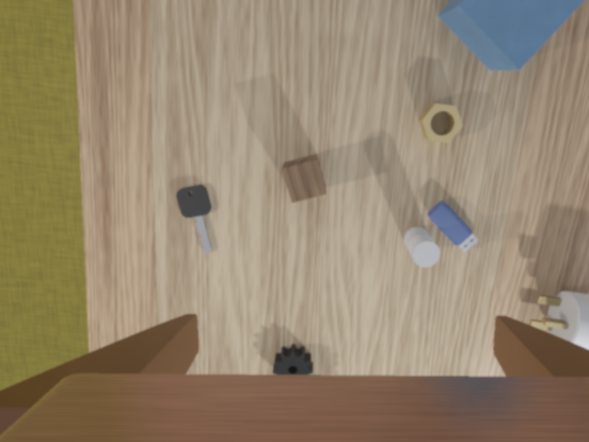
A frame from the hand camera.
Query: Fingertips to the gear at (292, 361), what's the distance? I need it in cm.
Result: 24.5 cm.
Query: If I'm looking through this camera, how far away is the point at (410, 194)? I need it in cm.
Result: 37.8 cm.
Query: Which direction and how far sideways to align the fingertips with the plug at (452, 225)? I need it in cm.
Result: 8.0 cm right.
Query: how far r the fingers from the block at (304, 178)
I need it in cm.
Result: 19.0 cm.
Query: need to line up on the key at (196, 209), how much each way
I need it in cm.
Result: 11.0 cm left, then 0.7 cm up.
